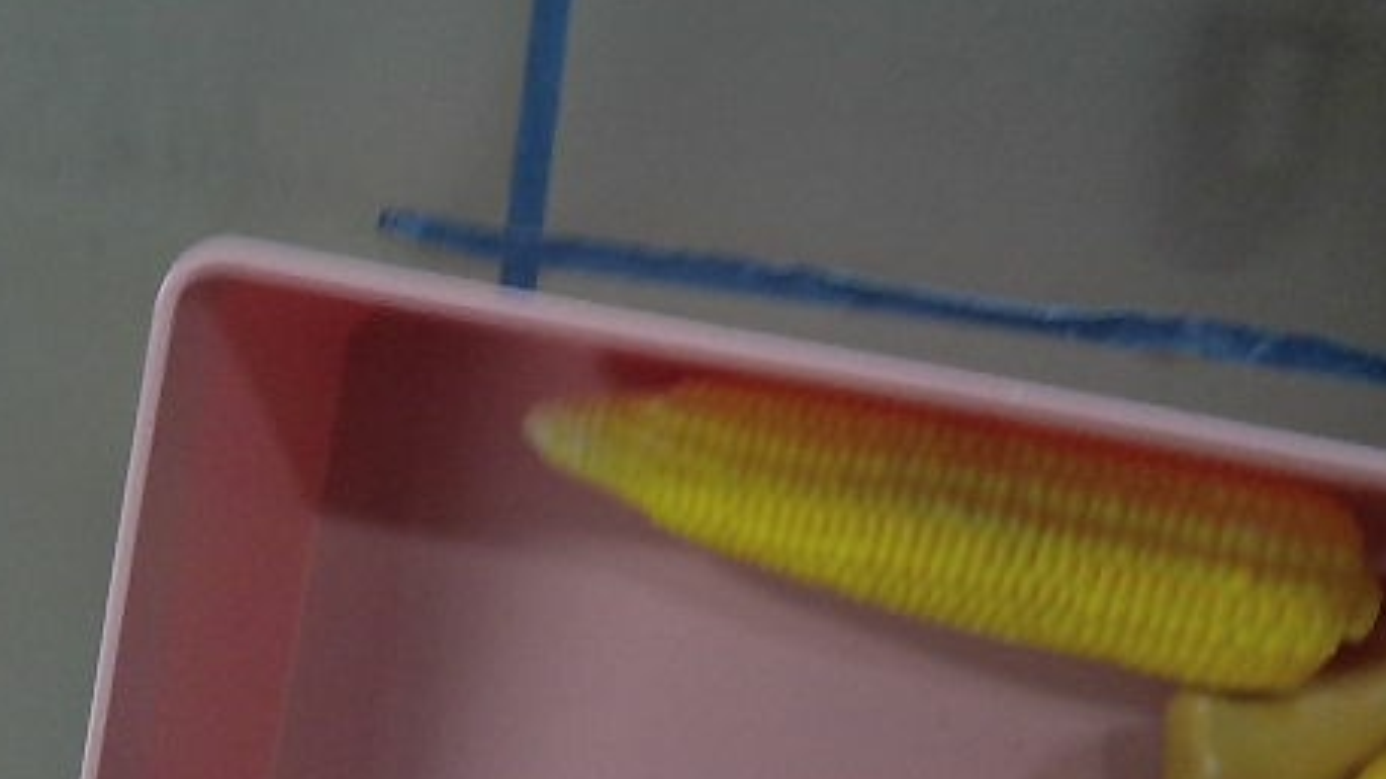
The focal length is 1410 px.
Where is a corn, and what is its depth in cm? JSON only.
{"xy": [1205, 574], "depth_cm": 29.9}
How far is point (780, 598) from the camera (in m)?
0.353
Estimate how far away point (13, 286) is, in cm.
38.1
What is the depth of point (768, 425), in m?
0.322
